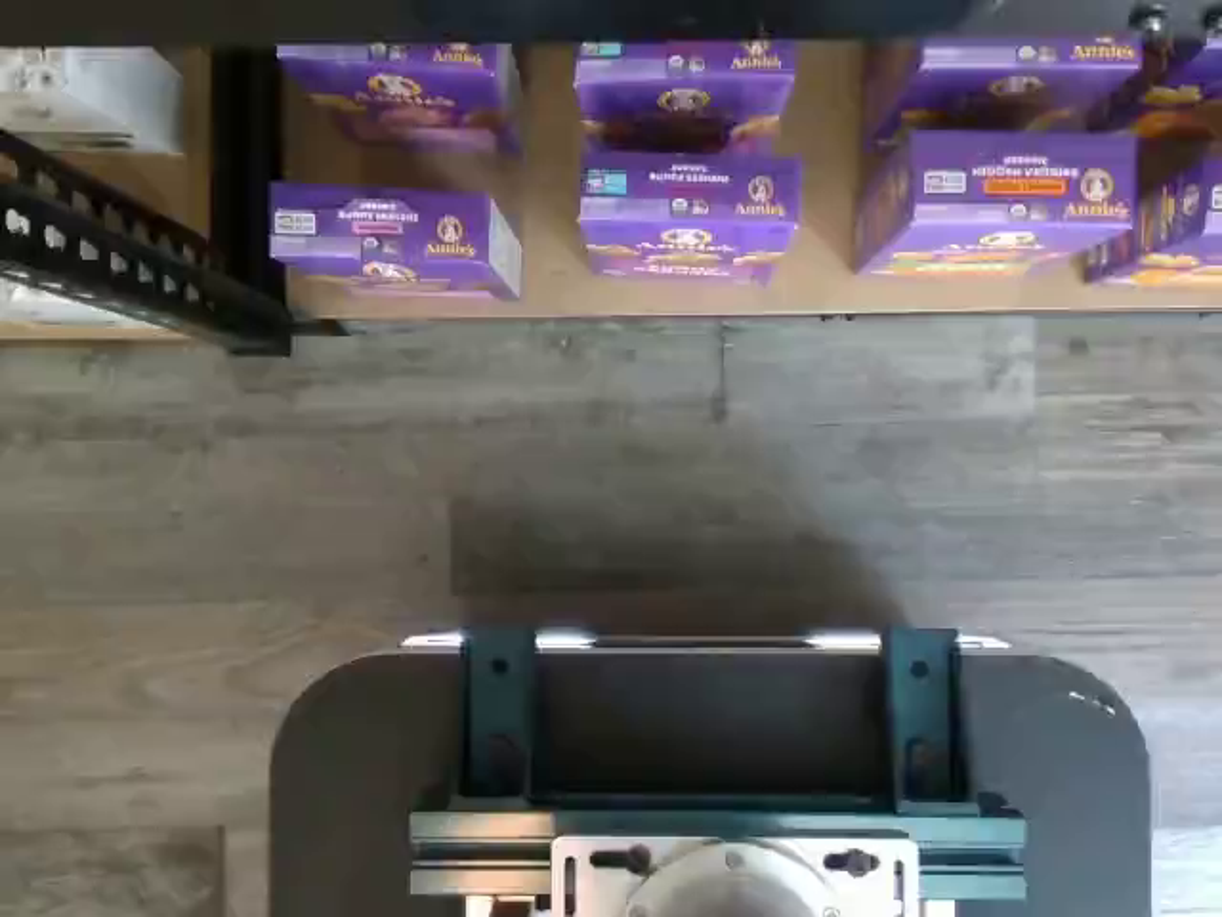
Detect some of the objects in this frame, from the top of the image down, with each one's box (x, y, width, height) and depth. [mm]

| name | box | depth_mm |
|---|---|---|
| purple macaroni box | [863, 36, 279, 111] | 772 |
| purple macaroni box | [1094, 36, 128, 103] | 821 |
| purple macaroni box | [575, 40, 221, 115] | 753 |
| purple macaroni box | [277, 44, 242, 105] | 769 |
| white box | [0, 48, 181, 107] | 763 |
| black metal shelf frame | [0, 52, 294, 303] | 621 |
| purple macaroni box | [855, 132, 281, 145] | 713 |
| purple macaroni box | [579, 153, 221, 132] | 721 |
| purple macaroni box | [1086, 153, 136, 135] | 763 |
| purple macaroni box | [269, 183, 252, 117] | 725 |
| white box | [0, 279, 155, 50] | 828 |

